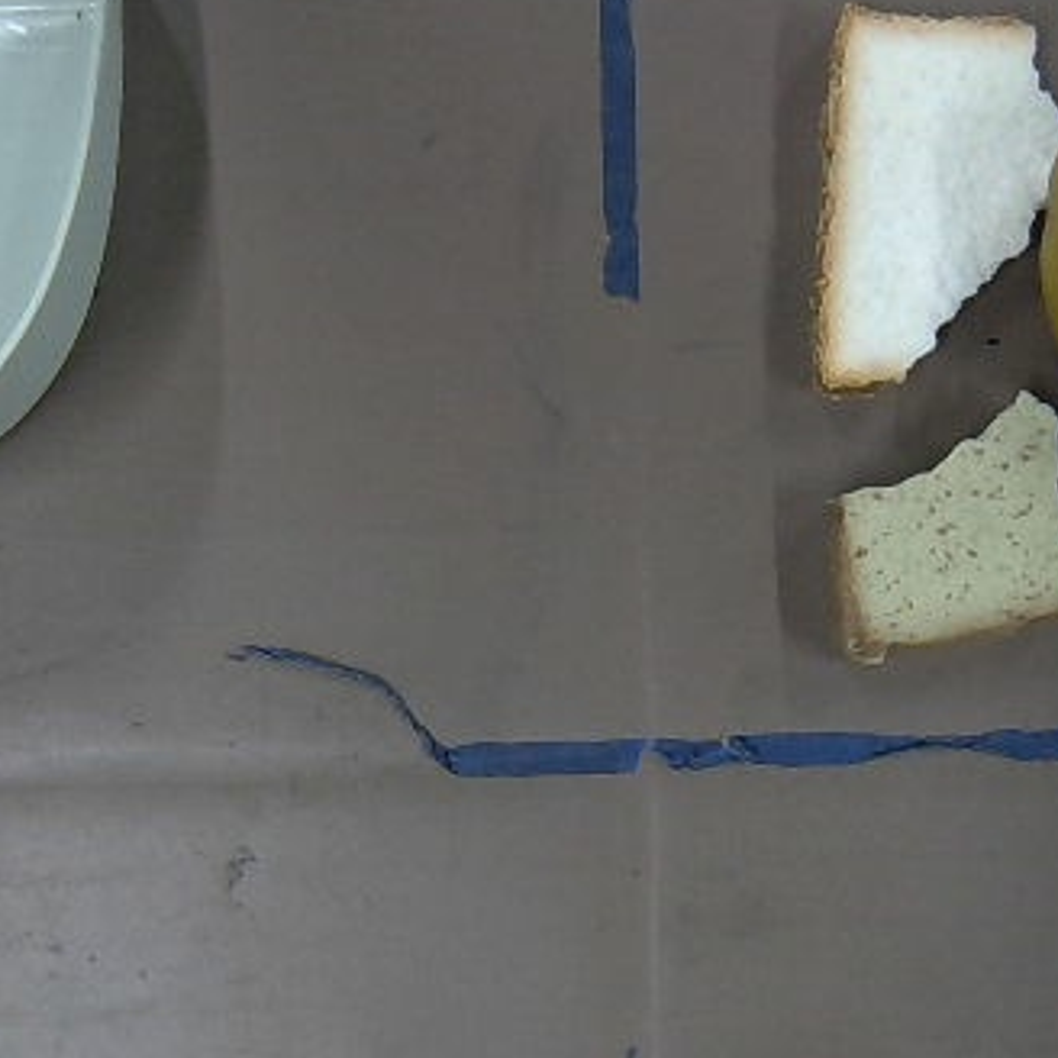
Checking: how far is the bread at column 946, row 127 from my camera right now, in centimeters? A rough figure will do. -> The camera is 42 centimeters from the bread at column 946, row 127.
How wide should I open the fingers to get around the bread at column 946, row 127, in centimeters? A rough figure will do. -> Close to 6 centimeters.
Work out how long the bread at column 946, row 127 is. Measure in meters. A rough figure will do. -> Roughly 0.09 meters at its longest.
